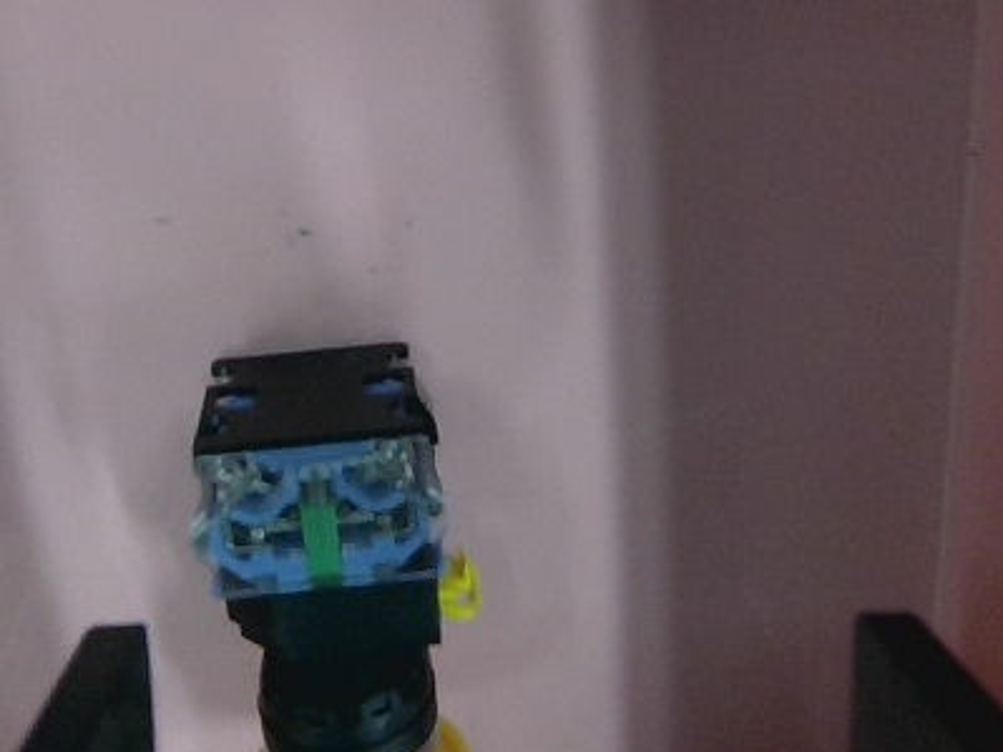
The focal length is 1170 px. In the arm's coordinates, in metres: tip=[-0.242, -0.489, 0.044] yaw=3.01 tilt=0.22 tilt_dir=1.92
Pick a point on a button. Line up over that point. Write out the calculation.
Button: pixel (323, 599)
Where the gripper would land: (452, 491)
Error right in the picture ≈ -0.023 m
Error up in the picture ≈ 0.001 m
Picture right, in the arm's axes = (cos(yaw), sin(yaw)) = (cos(3.01), sin(3.01)) = (-0.991, 0.131)
Picture up, in the arm's axes = (-sin(yaw), cos(yaw)) = (-0.131, -0.991)
Move = error right · picture right + error up · picture up = -0.023 · (-0.991, 0.131) + 0.001 · (-0.131, -0.991) = (0.023, -0.004) m
New position = tip + move = (-0.242, -0.489) + (0.023, -0.004) = (-0.219, -0.493) m
Distance to move = √(0.023² + (-0.004)²) = 0.023 m
Lined up already (within 0.02 m)? 0.023 ≥ 0.02, so no
